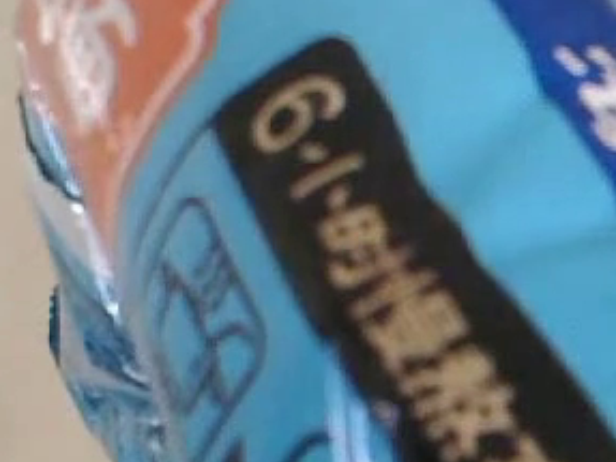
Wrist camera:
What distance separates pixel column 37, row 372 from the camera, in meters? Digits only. 0.605
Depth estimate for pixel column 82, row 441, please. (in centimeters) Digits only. 54.7
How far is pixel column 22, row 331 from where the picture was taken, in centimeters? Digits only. 63.2
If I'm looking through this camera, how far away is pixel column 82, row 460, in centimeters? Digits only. 54.1
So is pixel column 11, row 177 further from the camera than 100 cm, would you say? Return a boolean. False
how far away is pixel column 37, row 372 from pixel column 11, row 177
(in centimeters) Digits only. 15.5
